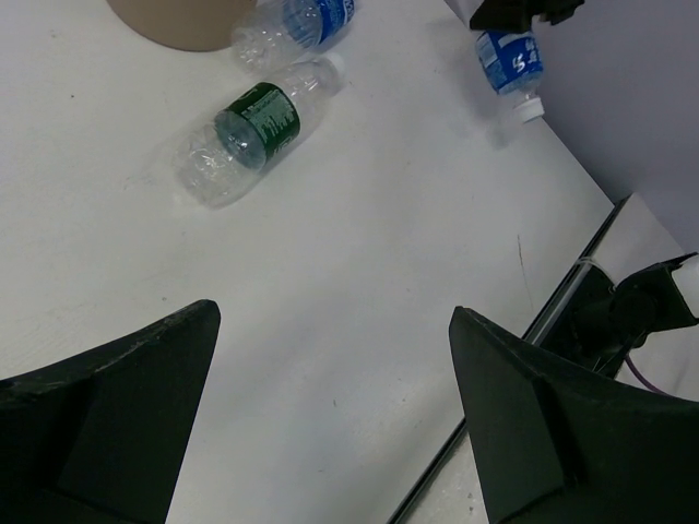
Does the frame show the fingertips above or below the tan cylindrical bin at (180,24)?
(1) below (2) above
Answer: 1
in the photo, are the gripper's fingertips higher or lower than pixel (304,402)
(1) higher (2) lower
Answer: 1
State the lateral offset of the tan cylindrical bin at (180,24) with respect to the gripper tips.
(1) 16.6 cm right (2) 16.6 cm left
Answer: 2
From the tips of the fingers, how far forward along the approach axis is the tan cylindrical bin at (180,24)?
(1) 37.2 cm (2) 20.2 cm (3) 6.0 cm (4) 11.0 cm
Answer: 1
